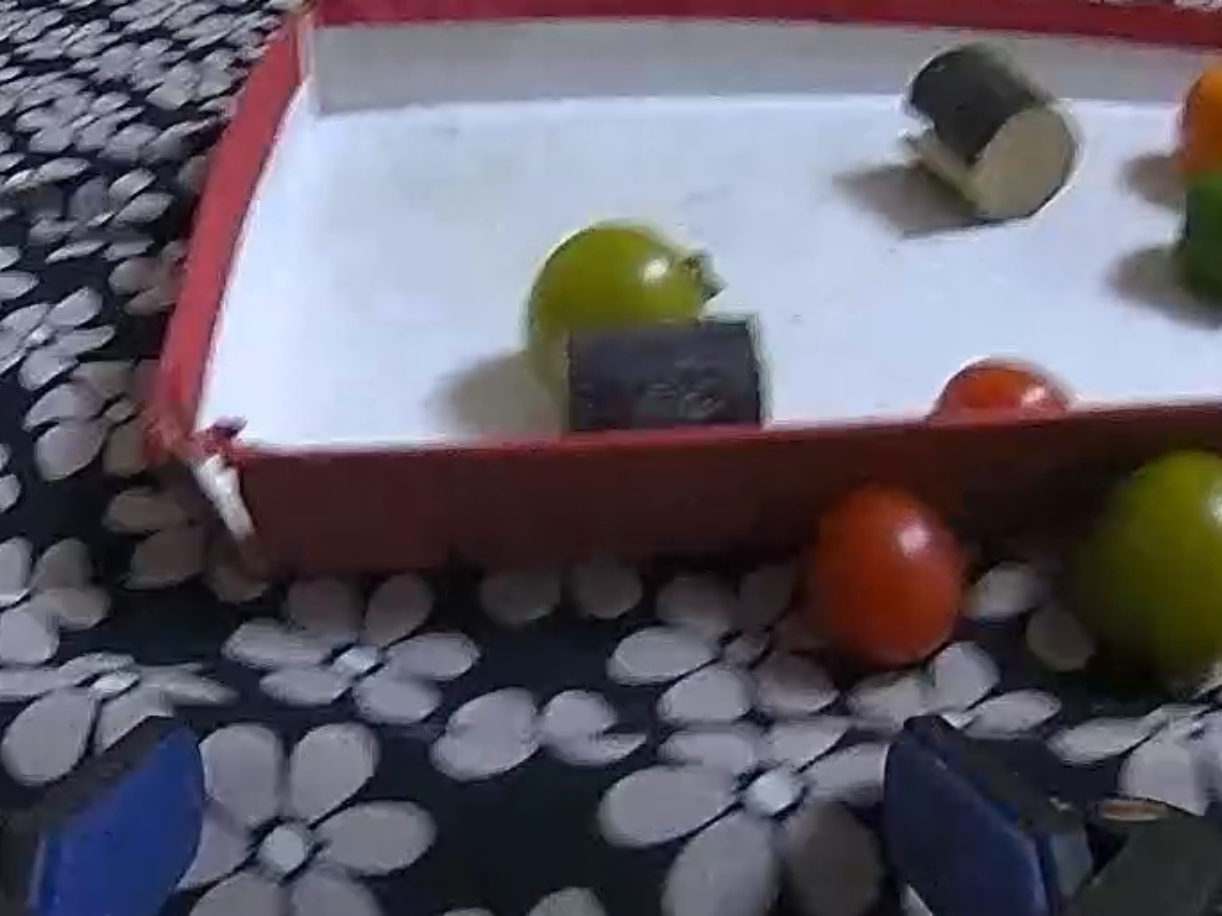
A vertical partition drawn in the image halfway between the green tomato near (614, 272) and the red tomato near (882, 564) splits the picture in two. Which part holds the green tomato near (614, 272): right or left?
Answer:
left
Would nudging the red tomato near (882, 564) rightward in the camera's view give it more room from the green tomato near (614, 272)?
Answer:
yes
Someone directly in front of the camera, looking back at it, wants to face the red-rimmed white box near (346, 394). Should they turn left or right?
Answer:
right
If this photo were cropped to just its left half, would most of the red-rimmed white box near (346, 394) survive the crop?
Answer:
yes
